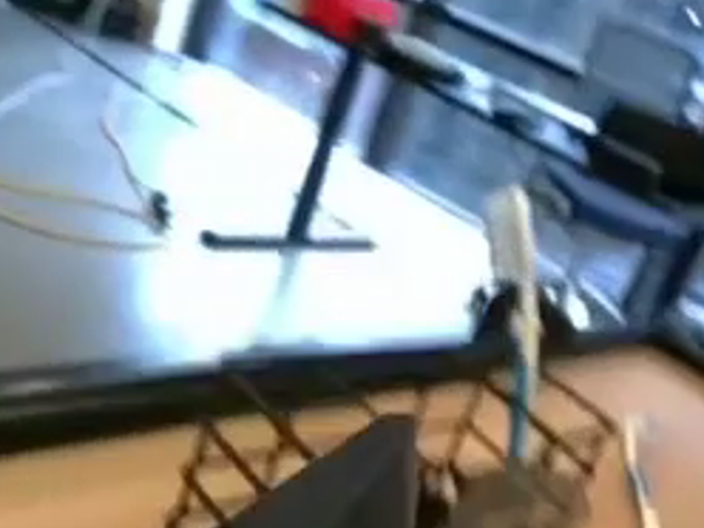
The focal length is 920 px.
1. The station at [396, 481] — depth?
0.09 meters
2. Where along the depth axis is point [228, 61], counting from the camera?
5.27 meters
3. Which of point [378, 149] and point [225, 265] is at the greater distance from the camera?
point [378, 149]
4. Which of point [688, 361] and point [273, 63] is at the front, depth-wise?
point [688, 361]
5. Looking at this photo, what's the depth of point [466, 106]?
2.39 meters
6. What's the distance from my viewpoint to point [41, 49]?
4.74 meters
